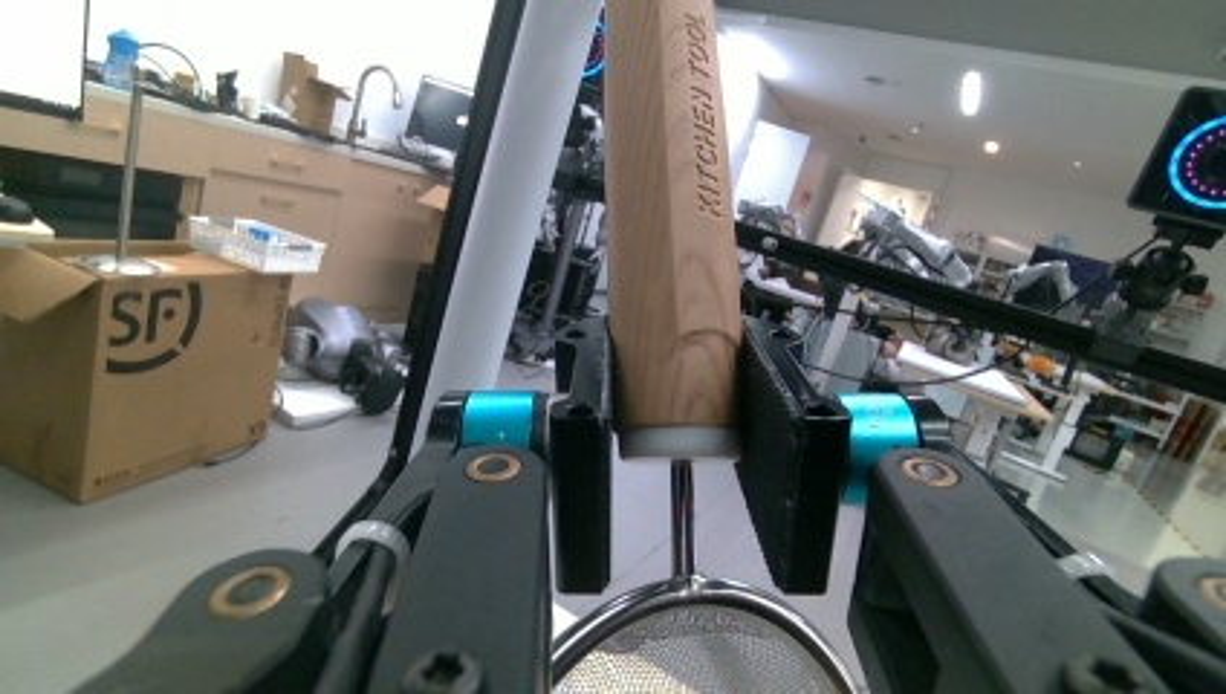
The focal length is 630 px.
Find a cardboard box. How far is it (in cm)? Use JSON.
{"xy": [307, 96], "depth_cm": 284.5}
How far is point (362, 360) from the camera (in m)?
2.224
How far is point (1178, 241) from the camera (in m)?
0.668
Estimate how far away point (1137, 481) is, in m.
5.054
